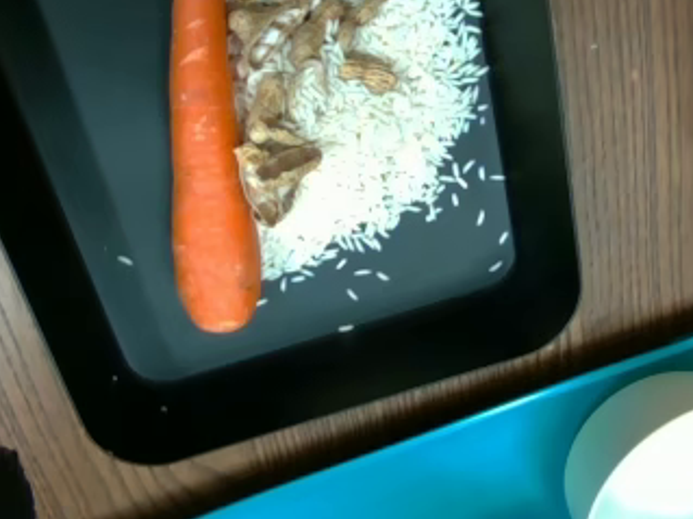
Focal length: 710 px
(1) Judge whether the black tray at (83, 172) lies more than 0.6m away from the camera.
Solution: no
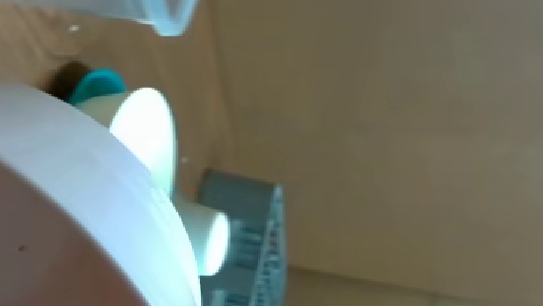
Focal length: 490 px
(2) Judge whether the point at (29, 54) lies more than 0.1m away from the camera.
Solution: yes
